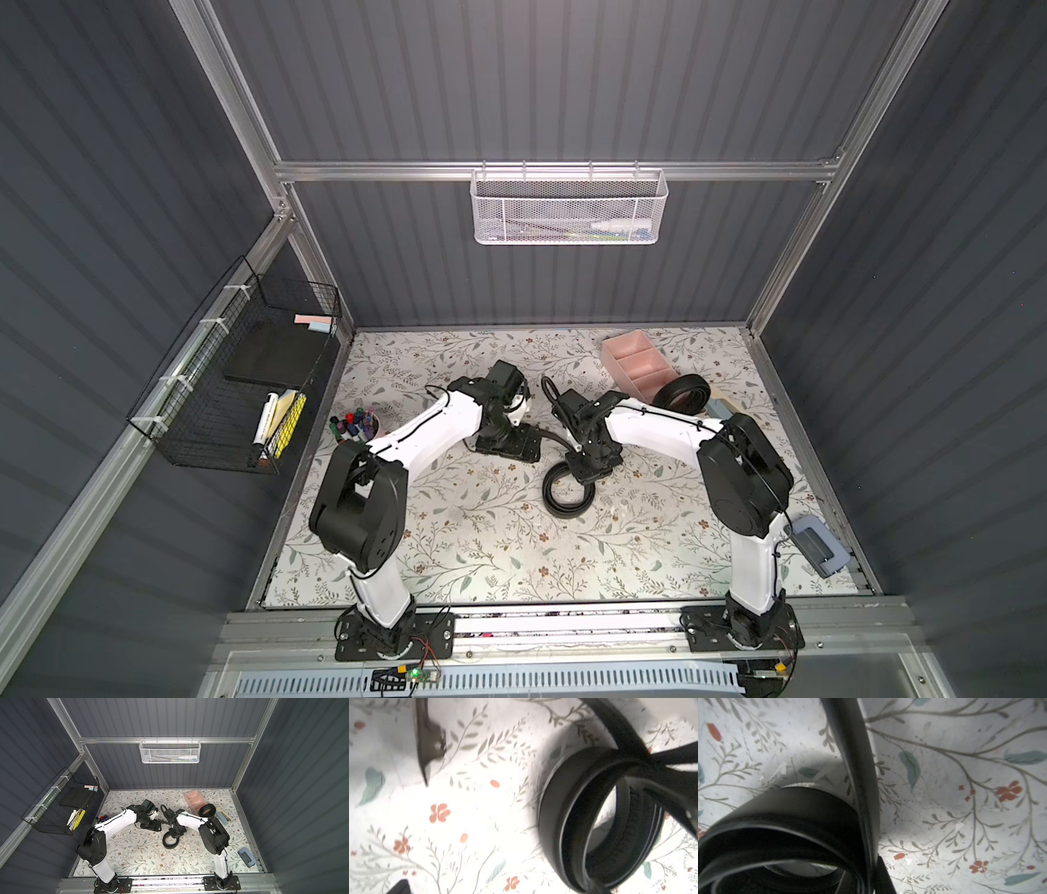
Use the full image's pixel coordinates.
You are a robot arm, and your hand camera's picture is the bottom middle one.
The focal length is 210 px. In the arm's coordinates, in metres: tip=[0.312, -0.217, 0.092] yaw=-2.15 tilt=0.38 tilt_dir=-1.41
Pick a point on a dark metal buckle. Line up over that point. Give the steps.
Dark metal buckle: pixel (431, 743)
Spot straight below the gripper: (470, 817)
Gap right in the picture ≈ -0.026 m
Gap up in the picture ≈ 0.057 m
Picture right, in the arm's axes = (cos(yaw), sin(yaw)) = (cos(-2.15), sin(-2.15)) = (-0.547, -0.837)
Picture up, in the arm's axes = (-sin(yaw), cos(yaw)) = (0.837, -0.547)
Move = gap right × picture right + gap up × picture up = -0.026 × (-0.547, -0.837) + 0.057 × (0.837, -0.547) = (0.062, -0.009) m
Target = tip + move = (0.312, -0.217) + (0.062, -0.009) = (0.374, -0.226) m
Length of the move = √(0.062² + (-0.009)²) = 0.063 m
Lined up to begin with (within 0.02 m)? 0.063 ≥ 0.02, so no
